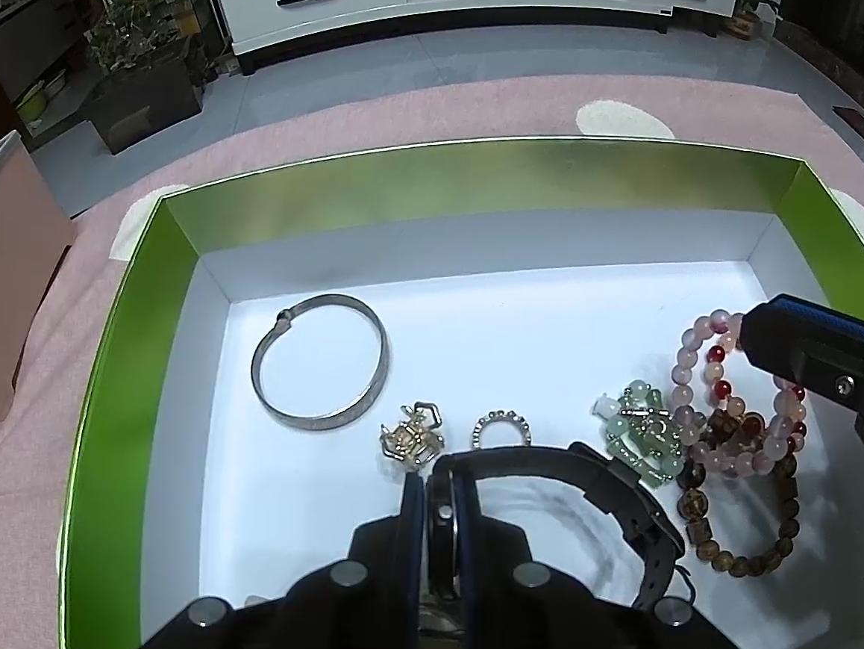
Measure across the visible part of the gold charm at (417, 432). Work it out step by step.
Actual size ≈ 2.3 cm
Edges: (386, 458), (440, 414)
Size in the image = sqrt((440 - 386)^2 + (458 - 414)^2) = 70 px
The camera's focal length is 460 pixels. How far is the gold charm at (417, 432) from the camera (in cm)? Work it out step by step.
Depth = focal length * actual size / size in the image = 460 * 2.3 / 70 = 15.1 cm
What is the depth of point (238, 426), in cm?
17.5
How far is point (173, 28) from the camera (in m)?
1.069
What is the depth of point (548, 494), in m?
0.156
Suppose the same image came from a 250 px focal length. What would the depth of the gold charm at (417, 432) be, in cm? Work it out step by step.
Depth = focal length * actual size / size in the image = 250 * 2.3 / 70 = 8.2 cm
